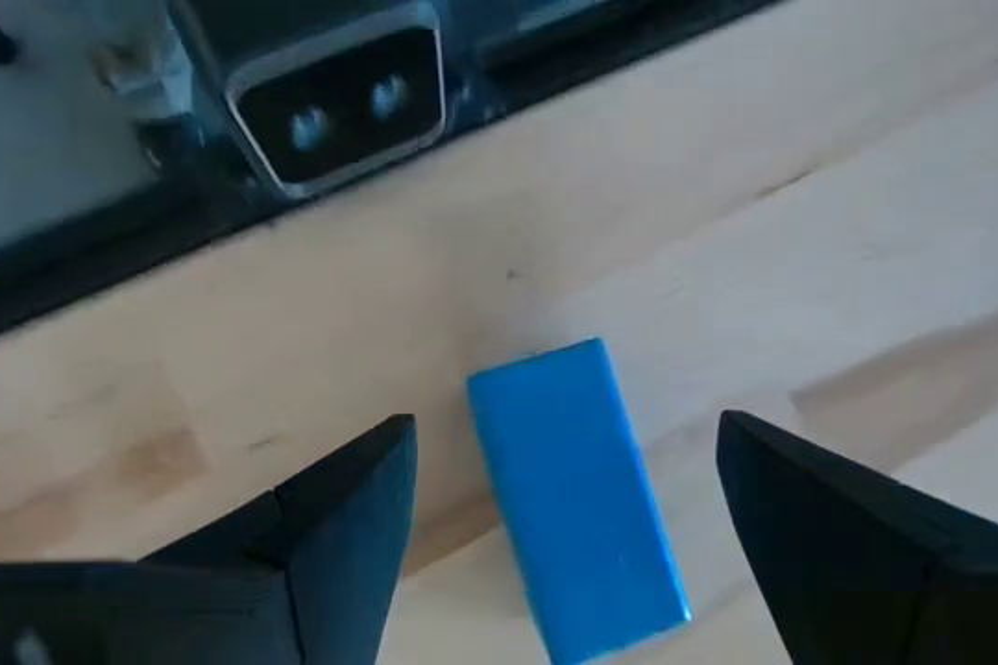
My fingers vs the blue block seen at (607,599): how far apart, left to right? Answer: 8 mm to the right
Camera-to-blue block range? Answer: approximately 121 mm
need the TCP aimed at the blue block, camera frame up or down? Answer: down
